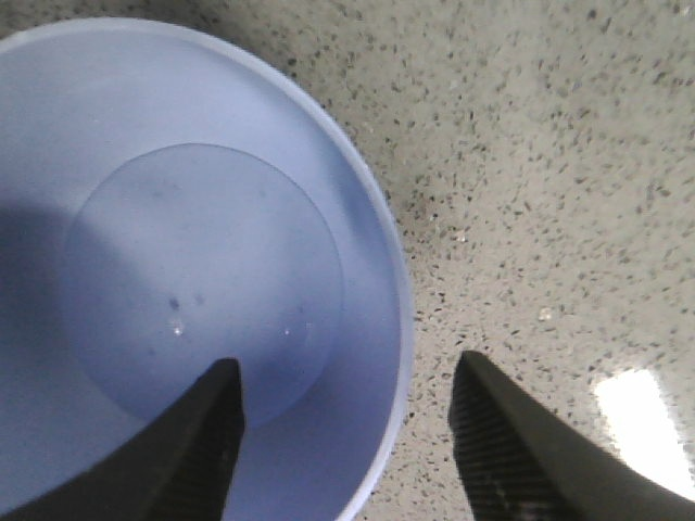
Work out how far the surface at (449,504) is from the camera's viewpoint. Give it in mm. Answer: Maybe 200 millimeters.
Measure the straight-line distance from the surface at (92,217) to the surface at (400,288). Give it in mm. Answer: Straight line: 123 millimeters.
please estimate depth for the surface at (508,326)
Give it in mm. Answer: Depth: 194 millimeters.
